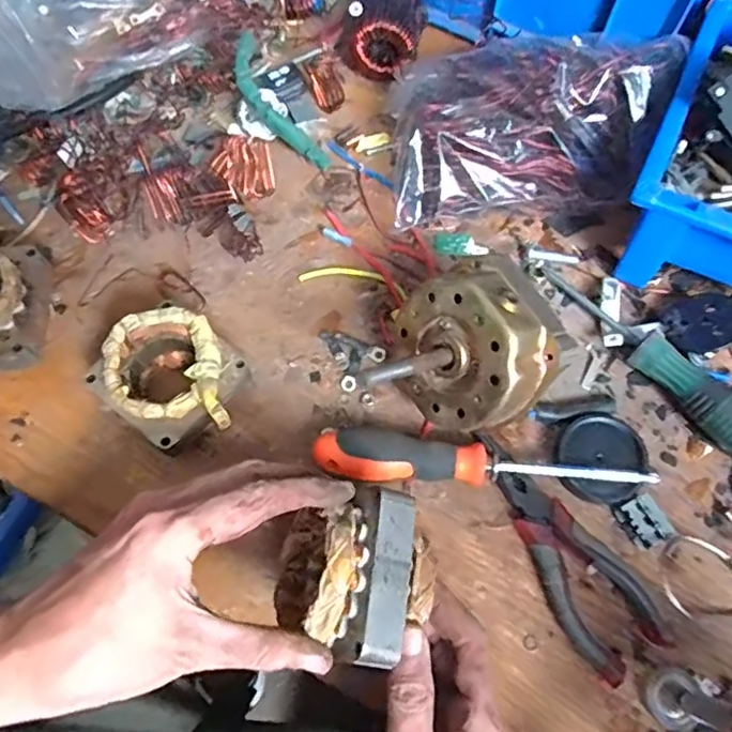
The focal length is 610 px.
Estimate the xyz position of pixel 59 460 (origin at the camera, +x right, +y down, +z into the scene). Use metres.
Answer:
(-0.196, 0.060, 0.388)

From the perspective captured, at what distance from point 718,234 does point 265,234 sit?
301 millimetres

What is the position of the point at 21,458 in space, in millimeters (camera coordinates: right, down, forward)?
(-220, 59, 389)

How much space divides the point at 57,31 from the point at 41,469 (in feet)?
1.075

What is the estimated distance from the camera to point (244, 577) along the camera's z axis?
362 millimetres

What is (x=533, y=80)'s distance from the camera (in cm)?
42.7

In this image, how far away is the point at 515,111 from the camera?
41.8 centimetres

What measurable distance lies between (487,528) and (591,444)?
0.084 meters

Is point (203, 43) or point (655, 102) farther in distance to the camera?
point (203, 43)

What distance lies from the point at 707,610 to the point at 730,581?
0.022 meters

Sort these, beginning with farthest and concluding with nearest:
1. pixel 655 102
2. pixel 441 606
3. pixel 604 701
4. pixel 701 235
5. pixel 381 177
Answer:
pixel 381 177 → pixel 655 102 → pixel 701 235 → pixel 604 701 → pixel 441 606

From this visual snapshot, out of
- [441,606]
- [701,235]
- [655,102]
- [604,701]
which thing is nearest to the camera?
[441,606]

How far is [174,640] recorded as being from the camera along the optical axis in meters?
0.264

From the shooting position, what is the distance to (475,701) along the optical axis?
0.902 feet

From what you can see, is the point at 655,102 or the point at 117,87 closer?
the point at 655,102

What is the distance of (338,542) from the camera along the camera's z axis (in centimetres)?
28.6

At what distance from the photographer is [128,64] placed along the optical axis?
478 mm

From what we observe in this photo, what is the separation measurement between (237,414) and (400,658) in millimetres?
187

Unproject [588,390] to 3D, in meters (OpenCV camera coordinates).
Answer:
(0.148, 0.016, 0.405)

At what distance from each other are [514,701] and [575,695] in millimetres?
35

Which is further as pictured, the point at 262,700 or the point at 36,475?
the point at 262,700

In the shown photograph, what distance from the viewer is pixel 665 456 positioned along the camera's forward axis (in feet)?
1.271

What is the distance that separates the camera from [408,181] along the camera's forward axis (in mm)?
432
